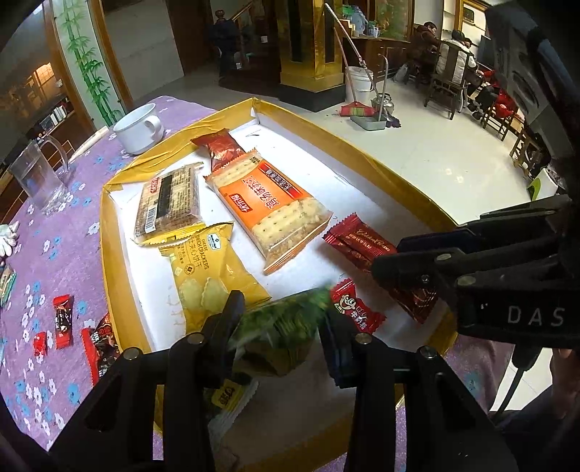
Guess how far the red-black packet at (103, 345) is from the lens. A rough figure will do. Write numbers in words.

Thirteen centimetres

Could you tell me how far apart the yellow cheese cracker bag at (208, 276) and the orange cracker pack at (268, 203) really are? A rough figure will do. Write numbers in words.

Eight centimetres

Roughly how far is the white cup at (139, 126) from the blurred green pea bag at (282, 326) in the actual scene? A rough figure will do. Write numbers in words.

Thirty-six centimetres

How far from the gold-rimmed white tray at (360, 155) is the red-black packet at (103, 345)? A rough figure will do. Write numbers in words.

Twenty-eight centimetres

What's the as-the-crow-flies distance from the small red candy at (353, 308) to the brown biscuit pack at (168, 203)? A rough figure will do. Write numbers in words.

Nineteen centimetres

Depth of the white cup at (139, 126) from the viewer? A rough figure will do. Write numbers in words.

Twenty-seven centimetres

What's the spatial distance between pixel (132, 206) and pixel (409, 401)? A rough figure will do. Write numbers in words.

Thirty-one centimetres

Depth reading at the blurred green pea bag at (282, 326)? A rough figure will do. Write numbers in words.

Eight centimetres

